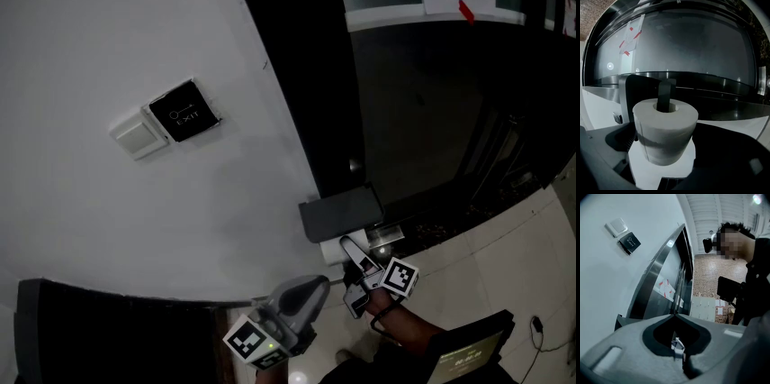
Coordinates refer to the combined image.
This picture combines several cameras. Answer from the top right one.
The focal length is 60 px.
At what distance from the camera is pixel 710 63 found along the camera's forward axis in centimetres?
34.9

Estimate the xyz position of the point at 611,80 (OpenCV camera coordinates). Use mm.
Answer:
(-706, -170, 409)

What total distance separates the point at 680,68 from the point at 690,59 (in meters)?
0.090

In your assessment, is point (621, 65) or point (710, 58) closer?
point (710, 58)

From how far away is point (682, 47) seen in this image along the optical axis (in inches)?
13.30

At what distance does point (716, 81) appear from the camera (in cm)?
36.1

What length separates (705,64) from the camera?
354 mm

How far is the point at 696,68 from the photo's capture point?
365mm

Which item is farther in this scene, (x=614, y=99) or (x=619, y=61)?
(x=619, y=61)

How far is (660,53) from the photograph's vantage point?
354 millimetres

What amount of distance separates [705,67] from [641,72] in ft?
1.494

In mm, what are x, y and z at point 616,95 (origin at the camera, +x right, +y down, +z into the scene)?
(-270, 1, 190)

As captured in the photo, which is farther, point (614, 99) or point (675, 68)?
point (675, 68)

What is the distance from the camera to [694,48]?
1.096ft

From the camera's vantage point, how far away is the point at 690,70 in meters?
0.371

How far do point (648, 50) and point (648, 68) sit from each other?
14.8 cm

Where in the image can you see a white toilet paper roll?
(666, 132)

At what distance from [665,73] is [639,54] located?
0.932 feet
